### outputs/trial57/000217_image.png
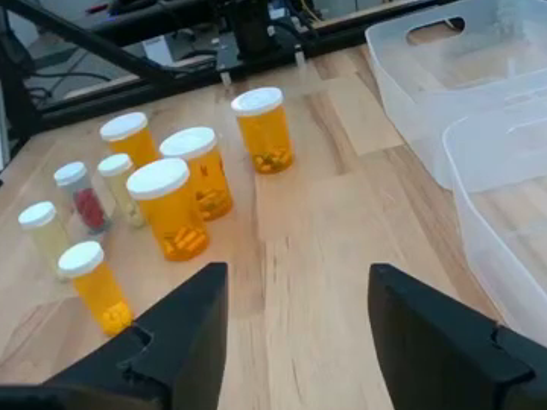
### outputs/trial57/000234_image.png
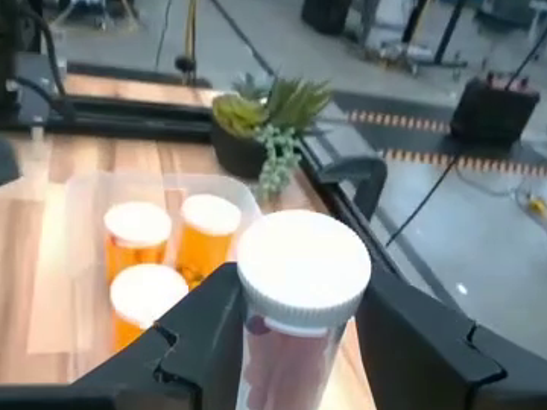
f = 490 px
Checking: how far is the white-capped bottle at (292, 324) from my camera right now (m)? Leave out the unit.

0.093

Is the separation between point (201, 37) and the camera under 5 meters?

yes

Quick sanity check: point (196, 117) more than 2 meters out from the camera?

no

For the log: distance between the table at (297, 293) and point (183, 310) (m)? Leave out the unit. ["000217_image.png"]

0.240

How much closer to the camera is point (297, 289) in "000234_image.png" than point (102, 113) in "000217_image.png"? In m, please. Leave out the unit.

0.625

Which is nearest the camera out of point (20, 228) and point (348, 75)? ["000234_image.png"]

point (20, 228)

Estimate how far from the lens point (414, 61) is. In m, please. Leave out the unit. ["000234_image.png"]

4.345

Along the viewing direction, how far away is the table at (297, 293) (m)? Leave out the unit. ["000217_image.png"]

0.314

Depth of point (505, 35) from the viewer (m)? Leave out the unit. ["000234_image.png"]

4.983

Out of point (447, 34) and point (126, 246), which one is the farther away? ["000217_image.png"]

point (447, 34)

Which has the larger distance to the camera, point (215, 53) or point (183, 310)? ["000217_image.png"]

point (215, 53)

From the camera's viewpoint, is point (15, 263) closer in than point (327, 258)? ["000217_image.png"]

no

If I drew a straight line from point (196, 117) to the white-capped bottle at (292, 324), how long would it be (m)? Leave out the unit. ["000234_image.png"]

0.566

